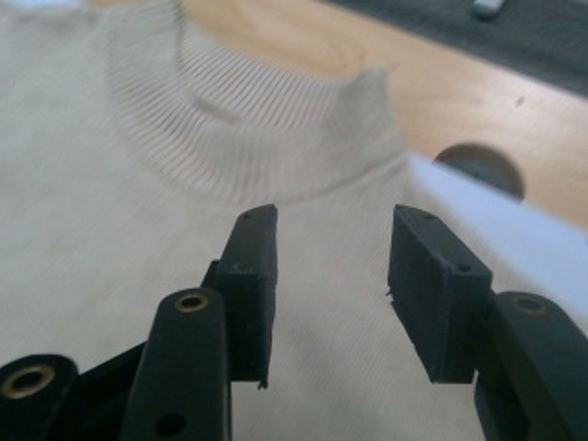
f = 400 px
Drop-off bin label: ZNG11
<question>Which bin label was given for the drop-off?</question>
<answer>ZNG11</answer>
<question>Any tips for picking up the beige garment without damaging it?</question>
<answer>Grip gently, avoid snagging or stretching the fabric.</answer>
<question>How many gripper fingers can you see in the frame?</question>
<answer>There are two gripper fingers in view.</answer>
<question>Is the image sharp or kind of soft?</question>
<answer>It's rather soft and blurry overall, with low fine detail.</answer>
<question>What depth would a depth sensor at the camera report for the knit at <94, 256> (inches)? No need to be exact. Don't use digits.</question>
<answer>Seven inches</answer>
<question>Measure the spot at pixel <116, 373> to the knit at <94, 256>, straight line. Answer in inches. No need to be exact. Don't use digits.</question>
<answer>Five inches</answer>
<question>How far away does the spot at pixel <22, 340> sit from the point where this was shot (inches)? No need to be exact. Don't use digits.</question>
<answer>Six inches</answer>
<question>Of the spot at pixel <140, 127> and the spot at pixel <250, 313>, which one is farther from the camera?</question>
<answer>The spot at pixel <140, 127></answer>
